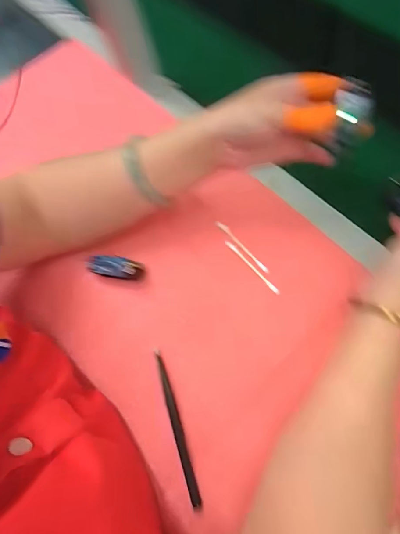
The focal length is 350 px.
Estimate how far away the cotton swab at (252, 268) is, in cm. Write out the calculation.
Endpoints: (225, 240), (279, 294)
True span ≈ 7.5 cm
Span in pixels = √((279 - 225)² + (294 - 240)²) = 76 px
Depth = focal length · true span / span in pixels = 350 · 7.5 / 76 = 34.5 cm
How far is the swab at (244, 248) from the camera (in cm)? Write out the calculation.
Endpoints: (218, 221), (267, 273)
True span ≈ 7.3 cm
Span in pixels = √((267 - 218)² + (273 - 221)²) = 71 px
Depth = focal length · true span / span in pixels = 350 · 7.3 / 71 = 36.0 cm
